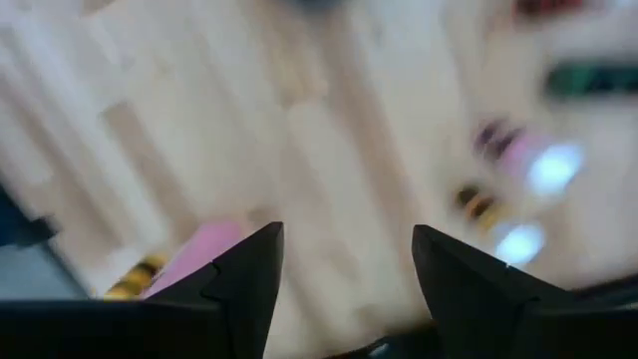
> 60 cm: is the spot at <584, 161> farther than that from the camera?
no
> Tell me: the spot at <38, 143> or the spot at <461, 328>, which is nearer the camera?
spot at <461, 328>
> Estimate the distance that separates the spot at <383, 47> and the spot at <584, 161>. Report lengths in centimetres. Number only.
21.7
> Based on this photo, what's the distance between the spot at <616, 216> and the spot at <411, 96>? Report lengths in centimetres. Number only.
24.0
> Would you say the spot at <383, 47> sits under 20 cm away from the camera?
no
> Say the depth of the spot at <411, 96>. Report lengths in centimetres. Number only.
29.2
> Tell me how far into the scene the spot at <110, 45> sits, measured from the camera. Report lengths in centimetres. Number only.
29.6
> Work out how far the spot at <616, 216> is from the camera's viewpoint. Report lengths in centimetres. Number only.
31.6
